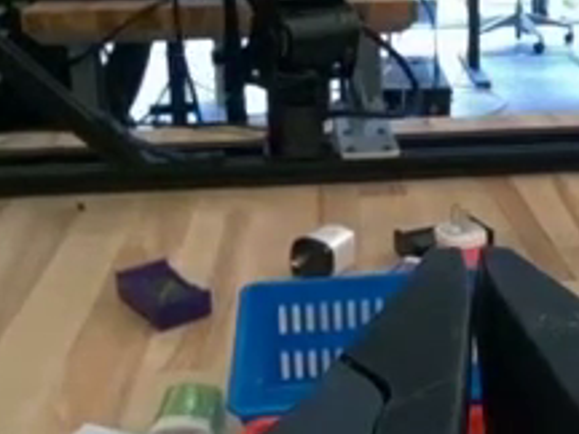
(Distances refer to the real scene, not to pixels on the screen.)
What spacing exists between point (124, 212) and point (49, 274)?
0.111m

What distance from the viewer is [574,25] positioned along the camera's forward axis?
13.893 feet

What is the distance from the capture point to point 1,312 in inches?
22.31

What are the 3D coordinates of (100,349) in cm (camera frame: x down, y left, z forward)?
(7.4, 10.4, 51.7)

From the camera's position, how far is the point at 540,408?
7.5 cm

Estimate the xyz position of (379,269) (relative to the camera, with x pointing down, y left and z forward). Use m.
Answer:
(0.034, -0.062, 0.590)

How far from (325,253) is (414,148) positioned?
0.232 meters

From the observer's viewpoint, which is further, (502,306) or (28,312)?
(28,312)

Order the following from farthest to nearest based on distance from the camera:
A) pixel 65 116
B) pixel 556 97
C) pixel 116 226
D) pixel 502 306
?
pixel 556 97, pixel 65 116, pixel 116 226, pixel 502 306

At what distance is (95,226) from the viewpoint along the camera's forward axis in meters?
0.688

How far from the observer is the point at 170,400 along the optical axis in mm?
416

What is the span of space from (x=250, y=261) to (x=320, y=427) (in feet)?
1.802

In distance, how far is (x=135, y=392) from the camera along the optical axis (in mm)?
477

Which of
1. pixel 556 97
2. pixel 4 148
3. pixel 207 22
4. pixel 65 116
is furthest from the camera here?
pixel 556 97

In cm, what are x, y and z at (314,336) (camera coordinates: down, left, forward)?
(6.1, -1.5, 45.9)

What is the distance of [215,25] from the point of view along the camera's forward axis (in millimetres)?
1697

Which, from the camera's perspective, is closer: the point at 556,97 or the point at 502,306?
the point at 502,306

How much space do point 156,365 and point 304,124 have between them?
0.300 metres

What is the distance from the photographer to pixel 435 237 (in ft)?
1.952

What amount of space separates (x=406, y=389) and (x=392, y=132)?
2.384 feet

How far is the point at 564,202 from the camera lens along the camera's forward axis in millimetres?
673

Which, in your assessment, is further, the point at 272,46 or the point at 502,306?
the point at 272,46

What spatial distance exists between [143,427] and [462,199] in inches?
13.51
